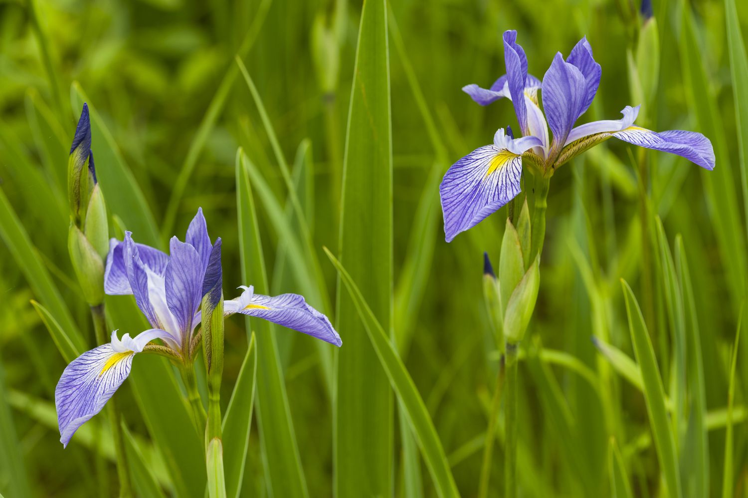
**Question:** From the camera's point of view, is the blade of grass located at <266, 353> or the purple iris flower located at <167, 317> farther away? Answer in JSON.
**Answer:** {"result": "blade of grass"}

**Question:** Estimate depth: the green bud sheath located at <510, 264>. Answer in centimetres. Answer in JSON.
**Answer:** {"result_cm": 29.8}

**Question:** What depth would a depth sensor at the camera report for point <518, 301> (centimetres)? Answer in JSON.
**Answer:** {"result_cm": 30.0}

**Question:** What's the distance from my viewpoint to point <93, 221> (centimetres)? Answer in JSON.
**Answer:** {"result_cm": 30.5}

